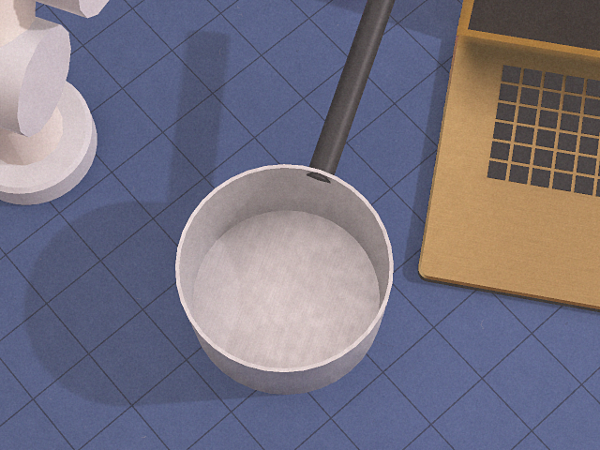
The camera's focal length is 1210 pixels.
i need the depth for the pot at (x=292, y=256) Answer: 41 inches
Say the depth of the point at (x=579, y=36). Answer: 42 inches
How far from the camera would you say the point at (x=540, y=260) is? Answer: 40 inches
